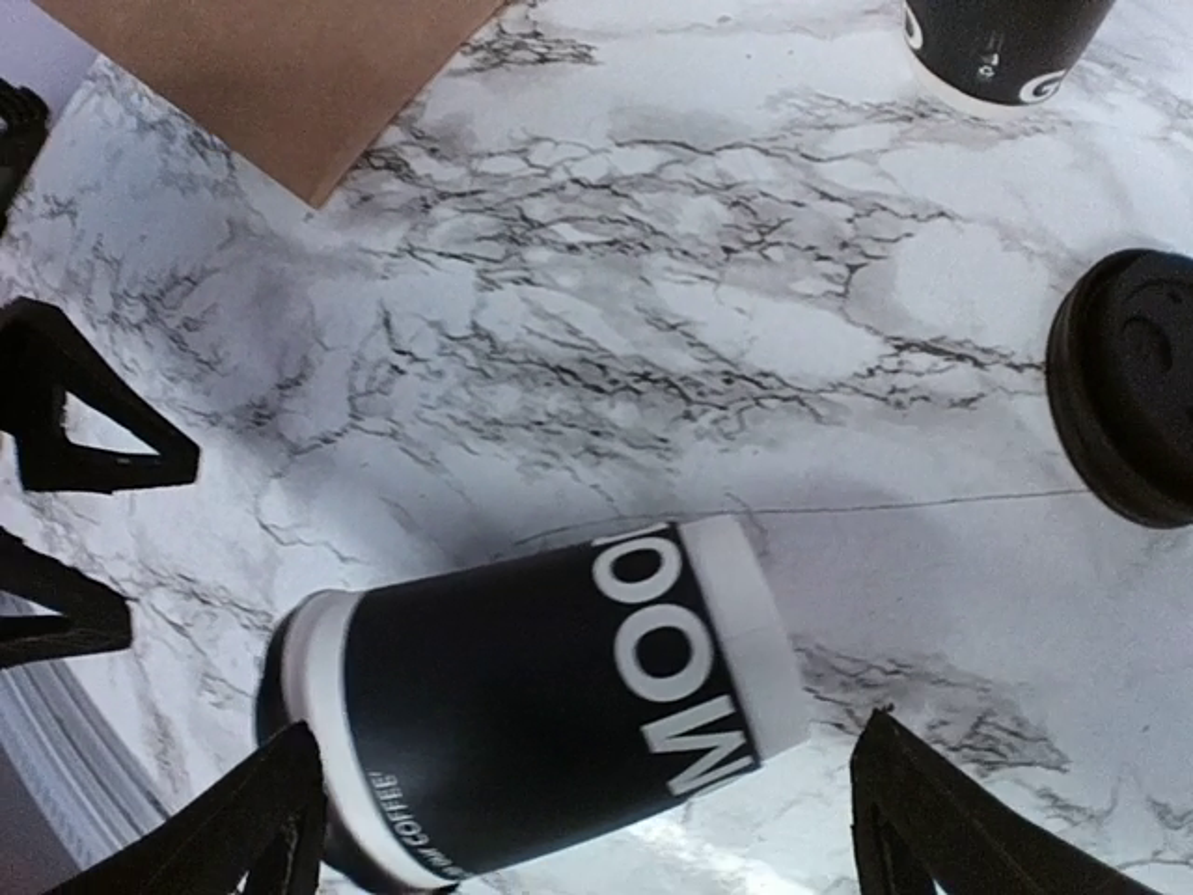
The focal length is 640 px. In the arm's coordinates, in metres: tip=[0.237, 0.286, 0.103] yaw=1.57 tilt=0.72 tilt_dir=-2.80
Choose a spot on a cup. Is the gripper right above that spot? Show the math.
Cup: at (543, 716)
Spot straight below the gripper: (625, 731)
Error right in the picture ≈ -0.016 m
Error up in the picture ≈ 0.003 m
Picture right, in the arm's axes = (cos(yaw), sin(yaw)) = (cos(1.57), sin(1.57)) = (0.001, 1.000)
Picture up, in the arm's axes = (-sin(yaw), cos(yaw)) = (-1.000, 0.001)
Move = error right * picture right + error up * picture up = -0.016 * (0.001, 1.000) + 0.003 * (-1.000, 0.001) = (-0.003, -0.016) m
Target = tip + move = (0.237, 0.286) + (-0.003, -0.016) = (0.234, 0.270) m
Distance to move = sqrt((-0.003)^2 + (-0.016)^2) = 0.016 m
Lined up (within 0.02 m)? 0.016 < 0.02, so yes
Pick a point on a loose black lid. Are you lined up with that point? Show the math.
Loose black lid: at (1128, 413)
Spot straight below the gripper: (625, 731)
Error right in the picture ≈ 0.137 m
Error up in the picture ≈ 0.065 m
Picture right, in the arm's axes = (cos(yaw), sin(yaw)) = (cos(1.57), sin(1.57)) = (0.001, 1.000)
Picture up, in the arm's axes = (-sin(yaw), cos(yaw)) = (-1.000, 0.001)
Move = error right * picture right + error up * picture up = 0.137 * (0.001, 1.000) + 0.065 * (-1.000, 0.001) = (-0.065, 0.137) m
Target = tip + move = (0.237, 0.286) + (-0.065, 0.137) = (0.172, 0.423) m
Distance to move = sqrt((-0.065)^2 + 0.137^2) = 0.152 m
Lined up (within 0.02 m)? 0.152 >= 0.02, so no
